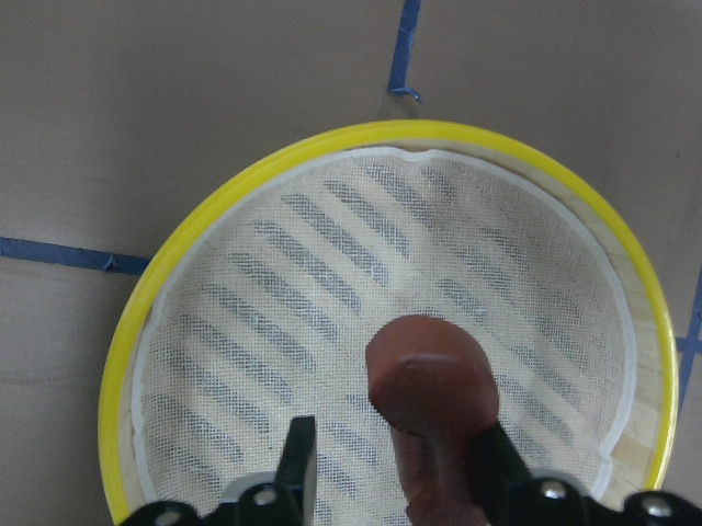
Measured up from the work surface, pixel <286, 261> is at 9cm.
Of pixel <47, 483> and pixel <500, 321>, pixel <47, 483> is lower.
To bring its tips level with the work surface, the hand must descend 14cm.
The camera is 29cm above the work surface.
